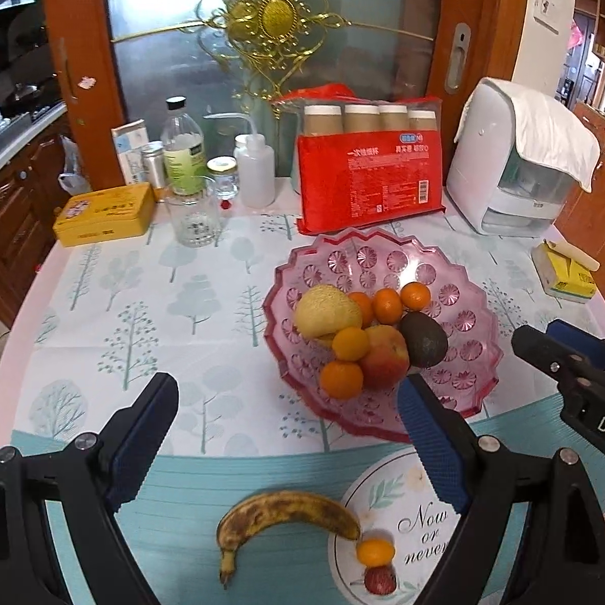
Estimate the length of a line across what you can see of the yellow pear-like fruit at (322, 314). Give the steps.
Physical size ≈ 6.1 cm
Edge pixels: (297, 329), (350, 299)
Size in pixels = √((350 - 297)² + (329 - 299)²) = 61 px
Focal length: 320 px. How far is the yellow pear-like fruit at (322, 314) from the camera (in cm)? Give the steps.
Depth = focal length · physical size / size in pixels = 320 · 6.1 / 61 = 32.0 cm
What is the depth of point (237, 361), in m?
0.364
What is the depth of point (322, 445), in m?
0.303
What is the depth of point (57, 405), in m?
0.308
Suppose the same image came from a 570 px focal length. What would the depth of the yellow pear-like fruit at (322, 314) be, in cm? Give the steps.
Depth = focal length · physical size / size in pixels = 570 · 6.1 / 61 = 57.0 cm
